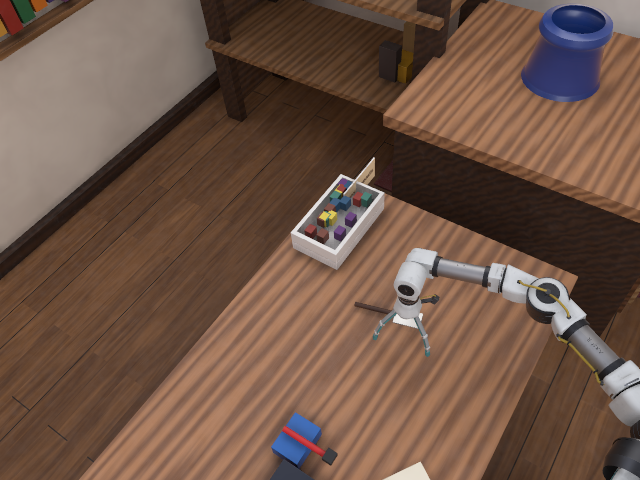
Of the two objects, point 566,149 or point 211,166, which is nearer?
point 566,149

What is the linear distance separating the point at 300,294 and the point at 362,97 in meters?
1.409

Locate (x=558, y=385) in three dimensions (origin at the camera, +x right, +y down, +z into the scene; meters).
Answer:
(1.067, 0.651, 2.632)

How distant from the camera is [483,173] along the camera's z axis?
7.840 ft

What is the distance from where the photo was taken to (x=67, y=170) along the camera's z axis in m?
3.349

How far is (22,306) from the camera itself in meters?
3.078

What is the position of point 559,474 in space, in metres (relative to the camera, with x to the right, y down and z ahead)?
(0.978, 0.958, 2.401)

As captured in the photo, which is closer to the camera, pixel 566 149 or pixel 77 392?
pixel 566 149

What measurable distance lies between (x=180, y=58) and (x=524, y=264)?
2649mm

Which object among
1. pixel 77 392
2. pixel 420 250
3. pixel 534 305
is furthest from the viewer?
pixel 77 392

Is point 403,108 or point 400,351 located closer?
point 400,351

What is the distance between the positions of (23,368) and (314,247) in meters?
1.746

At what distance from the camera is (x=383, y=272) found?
204.0cm

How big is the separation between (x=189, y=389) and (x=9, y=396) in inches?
57.03

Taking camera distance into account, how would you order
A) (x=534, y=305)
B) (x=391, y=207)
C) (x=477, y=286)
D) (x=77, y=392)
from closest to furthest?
(x=534, y=305)
(x=477, y=286)
(x=391, y=207)
(x=77, y=392)

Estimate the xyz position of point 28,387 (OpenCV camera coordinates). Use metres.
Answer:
(-1.384, 0.700, 2.791)

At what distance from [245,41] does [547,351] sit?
2337 millimetres

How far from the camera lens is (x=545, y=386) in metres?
2.633

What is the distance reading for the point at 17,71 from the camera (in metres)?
2.846

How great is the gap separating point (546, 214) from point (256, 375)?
4.352 ft

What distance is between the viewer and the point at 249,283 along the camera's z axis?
2.047 meters

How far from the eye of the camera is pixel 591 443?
2469 mm

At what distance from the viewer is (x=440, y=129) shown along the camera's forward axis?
2.333 m
